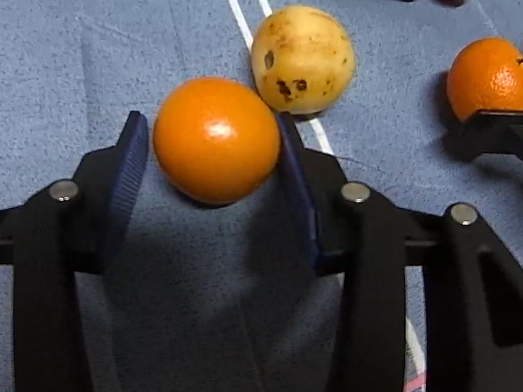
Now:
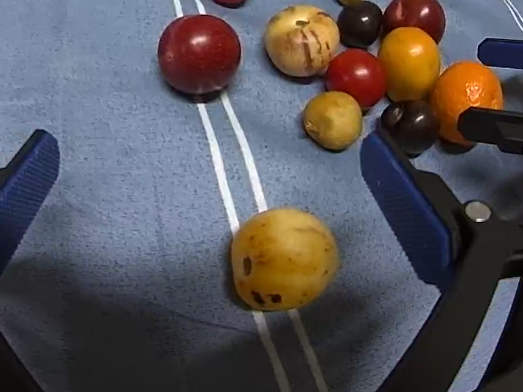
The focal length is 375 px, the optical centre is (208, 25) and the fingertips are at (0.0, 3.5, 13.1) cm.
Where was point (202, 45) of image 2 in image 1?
out of view
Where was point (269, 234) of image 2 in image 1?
[287, 19]
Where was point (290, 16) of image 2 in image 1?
out of view
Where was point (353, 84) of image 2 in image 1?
out of view
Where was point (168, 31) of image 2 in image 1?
out of view
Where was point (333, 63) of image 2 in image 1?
out of view
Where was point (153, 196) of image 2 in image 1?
[170, 19]
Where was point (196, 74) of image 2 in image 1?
out of view
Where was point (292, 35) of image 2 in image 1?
out of view
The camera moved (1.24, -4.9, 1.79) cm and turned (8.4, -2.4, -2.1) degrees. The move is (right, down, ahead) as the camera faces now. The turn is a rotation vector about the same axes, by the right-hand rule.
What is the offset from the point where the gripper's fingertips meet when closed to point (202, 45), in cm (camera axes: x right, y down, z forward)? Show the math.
Match in image 1: out of view, so can't triangulate
Depth by eye ~ 16.1 cm
Right of the camera = (x - centre x) * depth / focal length = (202 - 208) * 16.1 / 375 = -0.3 cm
Down from the camera = (y - centre y) * depth / focal length = (45 - 25) * 16.1 / 375 = 0.9 cm
Offset = (right, down, depth) - fingertips = (-0.3, 0.9, 16.1) - (0.0, 3.5, 13.1) = (-0.3, -2.6, 3.0) cm
Would the fingertips close on that exact spot? no
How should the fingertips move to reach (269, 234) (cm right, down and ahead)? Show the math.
Match in image 1: (287, 19)
Lens distortion: too large to triangulate
Depth by eye ~ 10.4 cm
Right of the camera ~ 1.9 cm
Down from the camera ~ 6.6 cm
Offset = (right, down, depth) - fingertips = (1.9, 6.6, 10.4) - (0.0, 3.5, 13.1) = (1.9, 3.1, -2.7) cm
Would the fingertips close on that exact spot? no
